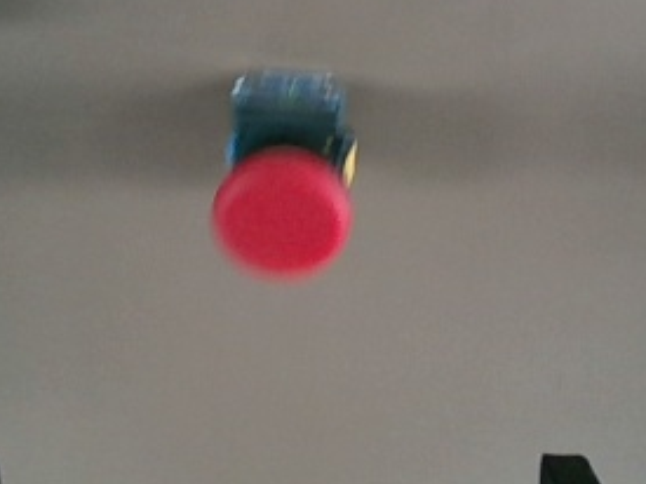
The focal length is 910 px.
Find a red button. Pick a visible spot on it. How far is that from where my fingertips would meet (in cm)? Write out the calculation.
Where the fingertips would meet: at (276, 481), depth ≈ 16.4 cm
Red button: at (283, 210), depth ≈ 25.6 cm
Forward = object depth - fingertip depth = 25.6 - 16.4 = 9.2 cm
Right of the fingertips ≈ -0.4 cm
Down from the fingertips ≈ -4.2 cm
Total distance = √(forward² + right² + down²) = √(9.2² + (-0.4)² + (-4.2)²) = 10.1 cm
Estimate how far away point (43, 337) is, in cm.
36.3
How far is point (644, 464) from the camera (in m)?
0.399
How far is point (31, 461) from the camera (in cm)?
39.3
